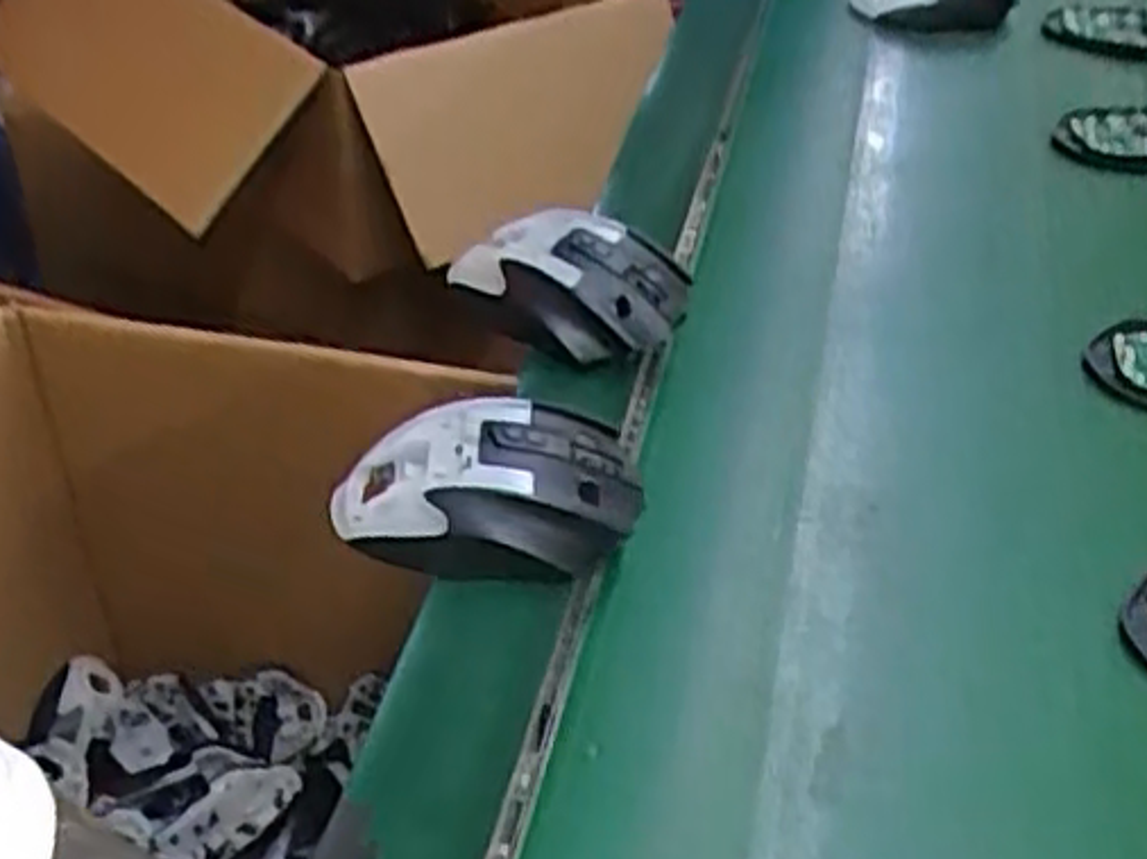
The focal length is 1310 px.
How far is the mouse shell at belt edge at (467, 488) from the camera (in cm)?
49.9
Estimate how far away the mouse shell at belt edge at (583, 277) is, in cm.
60.4
